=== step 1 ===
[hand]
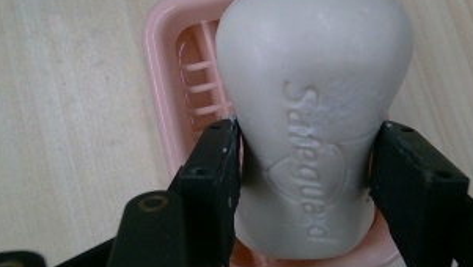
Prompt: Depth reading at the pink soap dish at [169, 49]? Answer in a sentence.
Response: It's about 13.4 cm away.

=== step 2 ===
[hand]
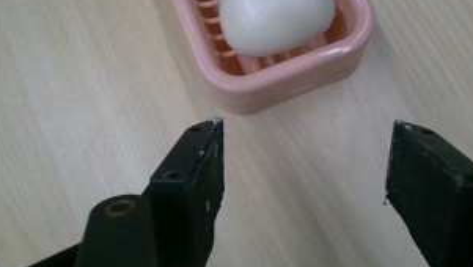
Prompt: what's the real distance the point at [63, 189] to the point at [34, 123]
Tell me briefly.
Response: Around 3.9 cm, point to point.

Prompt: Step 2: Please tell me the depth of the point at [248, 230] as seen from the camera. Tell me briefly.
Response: Somewhere near 16.8 cm.

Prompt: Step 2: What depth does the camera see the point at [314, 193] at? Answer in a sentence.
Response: I'd say 16.8 cm.

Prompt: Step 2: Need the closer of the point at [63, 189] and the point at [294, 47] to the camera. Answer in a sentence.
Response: The point at [294, 47] is the nearer one.

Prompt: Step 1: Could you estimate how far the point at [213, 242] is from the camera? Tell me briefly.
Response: Estimated at 7.5 cm.

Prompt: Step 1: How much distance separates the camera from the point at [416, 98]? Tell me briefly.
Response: About 15.9 cm from the camera.

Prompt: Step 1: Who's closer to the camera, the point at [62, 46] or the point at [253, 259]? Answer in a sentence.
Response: I'd say the point at [253, 259].

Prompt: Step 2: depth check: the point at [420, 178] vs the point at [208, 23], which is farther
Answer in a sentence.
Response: It's the point at [208, 23].

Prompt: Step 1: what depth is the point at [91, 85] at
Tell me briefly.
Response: Somewhere near 16.6 cm.

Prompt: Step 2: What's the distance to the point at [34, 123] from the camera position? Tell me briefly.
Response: About 18.9 cm.

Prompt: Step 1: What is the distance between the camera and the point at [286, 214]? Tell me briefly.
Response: Maybe 9.3 cm.

